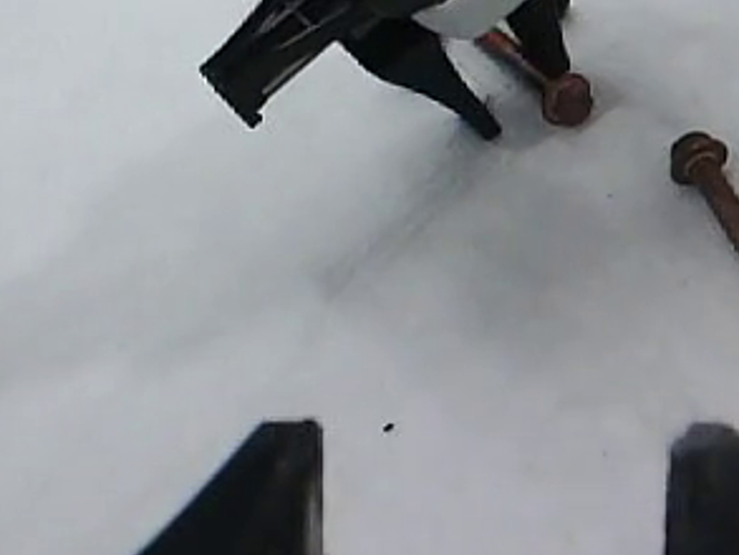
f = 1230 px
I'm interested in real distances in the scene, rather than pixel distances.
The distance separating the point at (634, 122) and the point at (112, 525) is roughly 8.7 inches.
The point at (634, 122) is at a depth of 16.8 inches.
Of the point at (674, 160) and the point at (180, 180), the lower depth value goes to the point at (674, 160).
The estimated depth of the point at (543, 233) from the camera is 16.4 inches.
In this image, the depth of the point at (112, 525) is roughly 16.5 inches.
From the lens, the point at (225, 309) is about 17.8 inches away.
